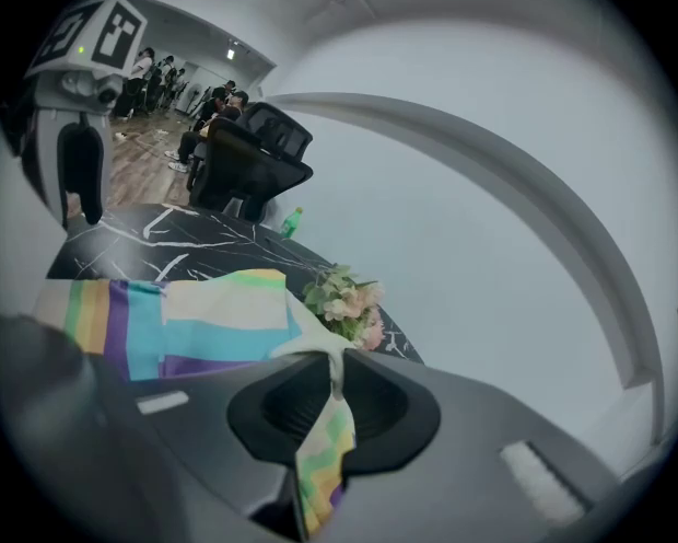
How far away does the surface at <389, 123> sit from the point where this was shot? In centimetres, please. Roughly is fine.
78 centimetres
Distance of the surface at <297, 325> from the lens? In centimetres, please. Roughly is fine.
23 centimetres
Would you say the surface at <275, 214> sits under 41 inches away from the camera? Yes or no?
no
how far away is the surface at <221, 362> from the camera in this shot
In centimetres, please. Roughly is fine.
14 centimetres
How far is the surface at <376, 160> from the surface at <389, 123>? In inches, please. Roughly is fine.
12 inches
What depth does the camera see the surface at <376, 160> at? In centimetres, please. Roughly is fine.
82 centimetres
